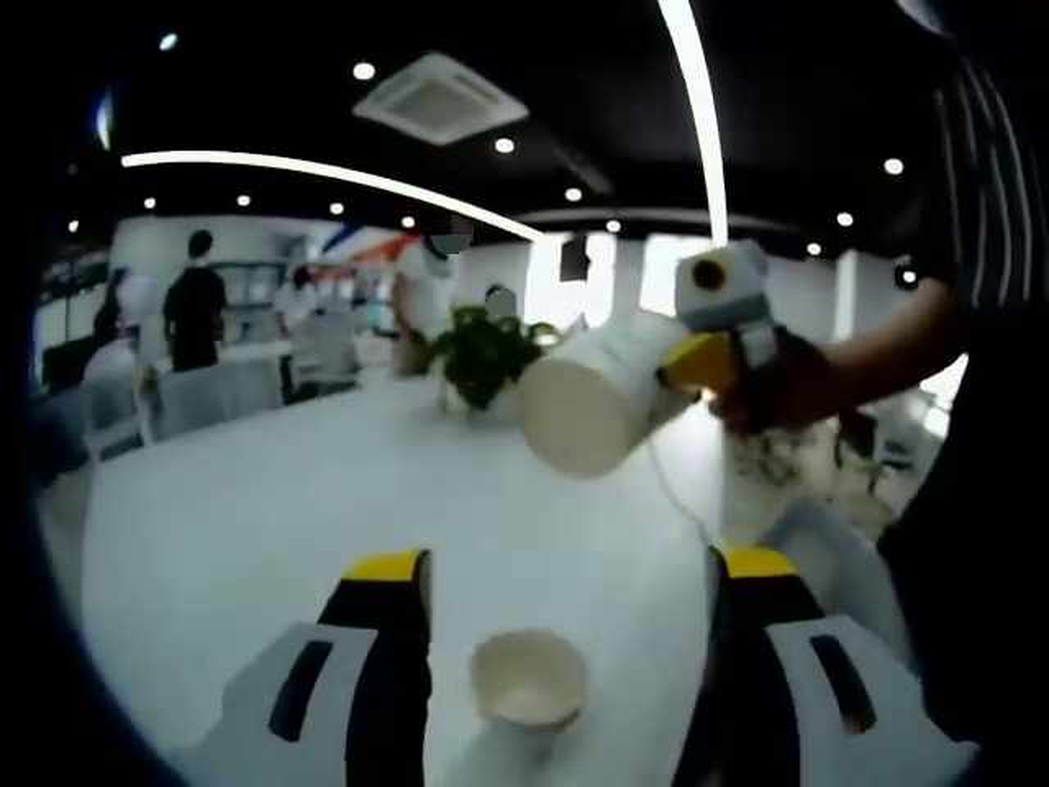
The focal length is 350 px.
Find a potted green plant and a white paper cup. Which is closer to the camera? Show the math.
Potted green plant: pixel (485, 351), depth ~ 80.2 cm
White paper cup: pixel (526, 673), depth ~ 16.4 cm
Comparison: 16.4 < 80.2
Closer: white paper cup
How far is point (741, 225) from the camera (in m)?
3.99
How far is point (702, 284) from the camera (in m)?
0.24
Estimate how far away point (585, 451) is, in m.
0.14
